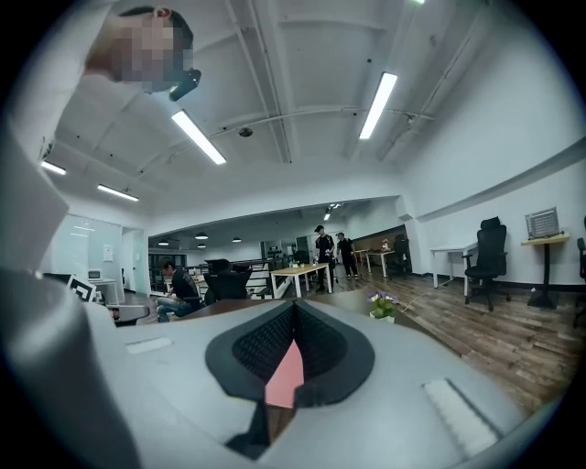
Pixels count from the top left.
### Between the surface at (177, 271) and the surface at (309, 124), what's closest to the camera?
the surface at (177, 271)

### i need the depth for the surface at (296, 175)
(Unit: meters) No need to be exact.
3.2 meters

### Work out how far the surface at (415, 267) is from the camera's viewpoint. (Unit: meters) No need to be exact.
2.7 meters

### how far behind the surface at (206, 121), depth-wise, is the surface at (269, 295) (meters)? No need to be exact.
1.3 meters

